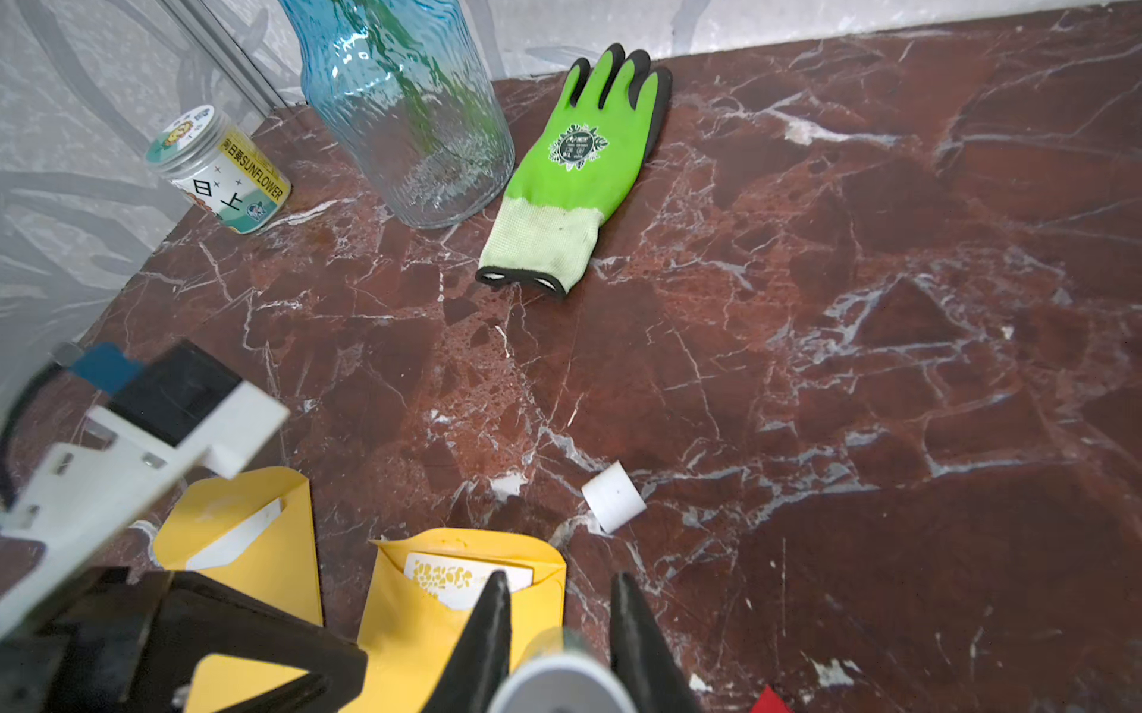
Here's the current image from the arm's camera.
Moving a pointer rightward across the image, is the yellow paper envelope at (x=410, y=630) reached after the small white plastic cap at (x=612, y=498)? no
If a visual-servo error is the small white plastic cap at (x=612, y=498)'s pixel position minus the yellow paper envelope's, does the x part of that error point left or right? right
